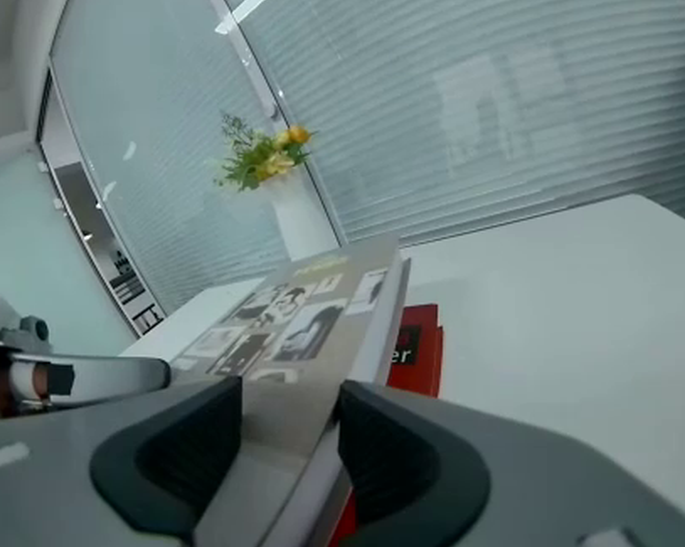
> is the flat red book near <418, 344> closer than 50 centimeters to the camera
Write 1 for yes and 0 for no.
1
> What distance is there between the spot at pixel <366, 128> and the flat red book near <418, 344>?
41.7 centimeters
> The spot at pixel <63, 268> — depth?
120.0 centimeters
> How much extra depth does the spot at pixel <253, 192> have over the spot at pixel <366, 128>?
14.7 centimeters
